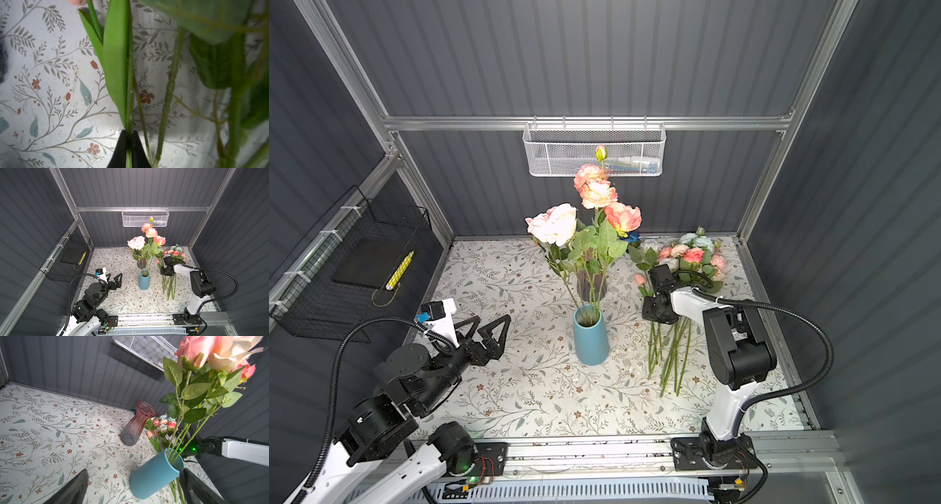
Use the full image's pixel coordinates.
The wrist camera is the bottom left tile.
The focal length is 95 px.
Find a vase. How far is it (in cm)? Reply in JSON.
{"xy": [155, 474], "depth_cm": 28.0}
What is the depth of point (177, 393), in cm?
19.4
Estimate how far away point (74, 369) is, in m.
0.513
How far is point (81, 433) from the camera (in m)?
0.435
